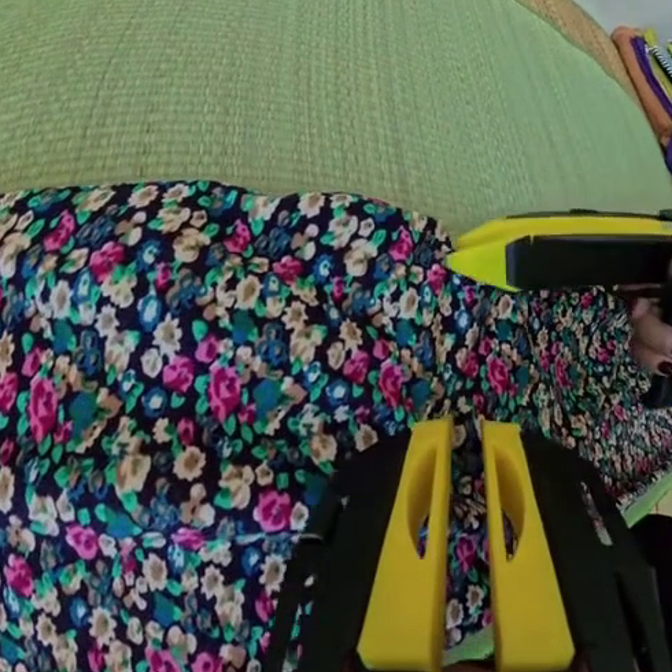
Quick one: depth of the spot at pixel [545, 277]?

5.6 in

Determine whether the spot at pixel [589, 133] or the spot at pixel [369, 488] is closer to the camera.

the spot at pixel [369, 488]

Can you tell how far the spot at pixel [281, 136] is from the camera?

7.6 in

What's the as-the-crow-flies distance from the spot at pixel [192, 505] to the spot at pixel [610, 353]?

11.5 in

i need the depth for the spot at pixel [369, 239]

6.9 in

In this image, which is closer: the spot at pixel [192, 505] or the spot at pixel [610, 353]?

the spot at pixel [192, 505]

What's the straight distance from the spot at pixel [589, 133] over to the spot at pixel [281, 136]?

14.4 in

